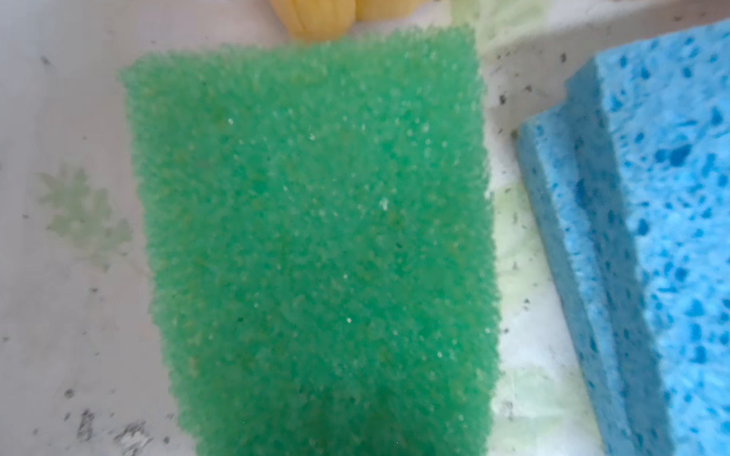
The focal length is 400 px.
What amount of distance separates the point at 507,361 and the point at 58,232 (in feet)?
0.467

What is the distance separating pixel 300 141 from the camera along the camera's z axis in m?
0.076

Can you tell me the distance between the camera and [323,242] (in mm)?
75

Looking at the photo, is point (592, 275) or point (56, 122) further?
point (56, 122)

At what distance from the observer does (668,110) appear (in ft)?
0.294

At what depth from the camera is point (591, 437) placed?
0.111 meters

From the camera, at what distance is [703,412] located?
0.286 feet

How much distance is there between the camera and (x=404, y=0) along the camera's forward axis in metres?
0.109

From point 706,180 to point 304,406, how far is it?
95 millimetres

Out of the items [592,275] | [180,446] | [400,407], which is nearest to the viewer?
[400,407]

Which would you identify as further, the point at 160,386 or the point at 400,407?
the point at 160,386

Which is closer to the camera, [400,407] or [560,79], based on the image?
[400,407]

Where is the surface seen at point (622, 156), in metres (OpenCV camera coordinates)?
(0.055, -0.014, 0.089)

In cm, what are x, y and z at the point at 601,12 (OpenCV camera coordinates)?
(6.7, -5.7, 11.9)

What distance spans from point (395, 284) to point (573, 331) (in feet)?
0.205

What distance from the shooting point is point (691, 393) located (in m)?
0.087

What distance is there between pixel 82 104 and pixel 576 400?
0.557ft

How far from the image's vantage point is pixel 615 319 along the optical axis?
9.9 centimetres

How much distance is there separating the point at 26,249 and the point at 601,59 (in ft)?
0.554

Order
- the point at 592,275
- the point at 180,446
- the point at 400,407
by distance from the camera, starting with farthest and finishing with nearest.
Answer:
the point at 180,446 → the point at 592,275 → the point at 400,407

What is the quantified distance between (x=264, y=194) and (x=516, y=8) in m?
0.093

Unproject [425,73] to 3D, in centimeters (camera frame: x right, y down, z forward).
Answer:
(1.2, -2.8, 8.0)

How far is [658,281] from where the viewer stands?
0.290 feet
